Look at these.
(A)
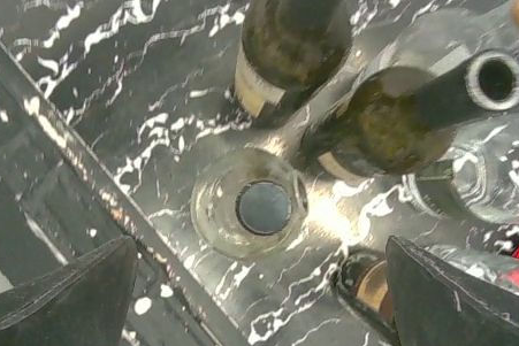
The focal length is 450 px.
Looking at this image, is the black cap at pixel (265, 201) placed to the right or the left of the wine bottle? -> Left
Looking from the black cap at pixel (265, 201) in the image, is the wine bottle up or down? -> Up
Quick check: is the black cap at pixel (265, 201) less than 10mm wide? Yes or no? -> No
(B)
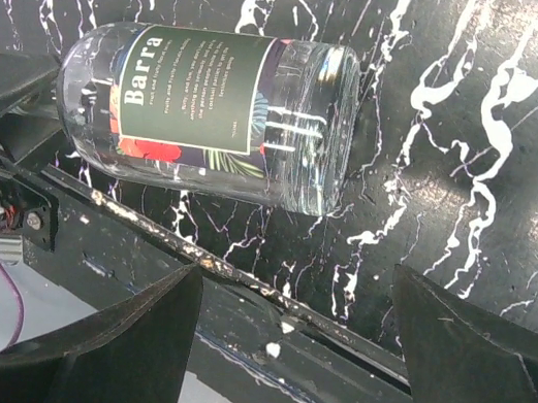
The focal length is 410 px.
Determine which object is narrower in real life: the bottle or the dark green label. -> The dark green label
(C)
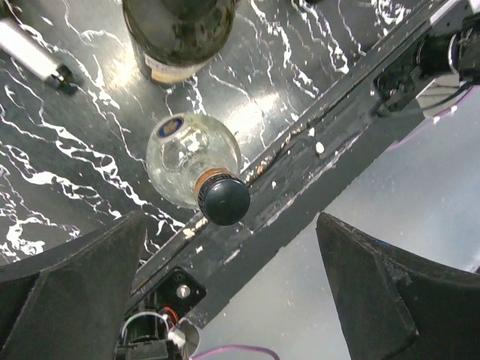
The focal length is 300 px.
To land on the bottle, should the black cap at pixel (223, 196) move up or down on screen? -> Up
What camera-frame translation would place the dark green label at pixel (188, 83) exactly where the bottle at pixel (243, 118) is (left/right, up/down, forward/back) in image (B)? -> 26mm right, 17mm down, 2mm back
